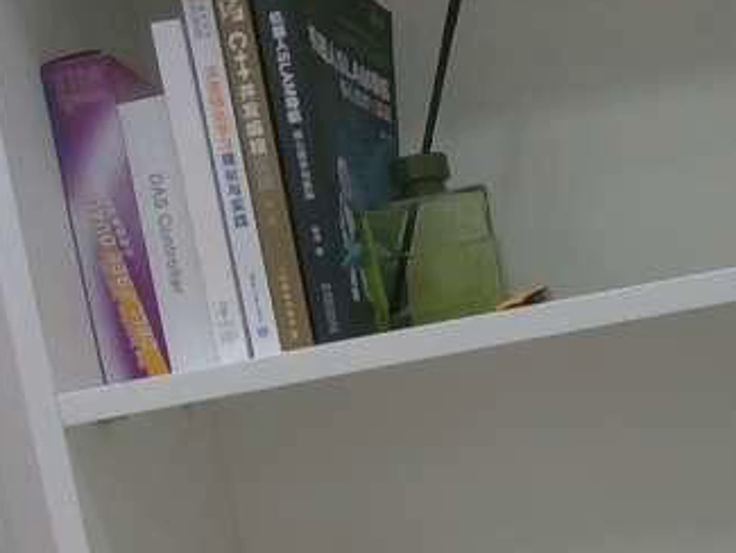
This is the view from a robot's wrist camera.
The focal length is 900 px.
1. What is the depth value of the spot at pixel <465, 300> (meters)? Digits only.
0.600
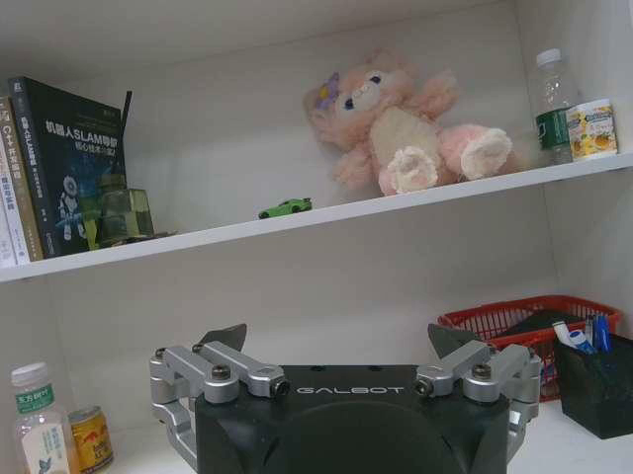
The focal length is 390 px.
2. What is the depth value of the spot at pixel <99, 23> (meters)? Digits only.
0.554
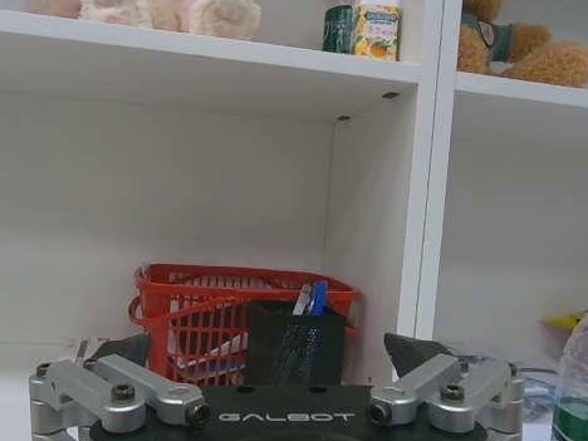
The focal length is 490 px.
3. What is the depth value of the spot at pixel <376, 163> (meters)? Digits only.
0.561
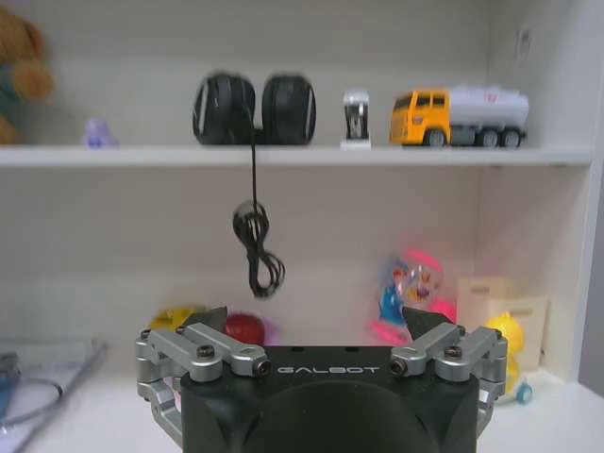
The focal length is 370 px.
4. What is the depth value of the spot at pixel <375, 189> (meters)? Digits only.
0.704
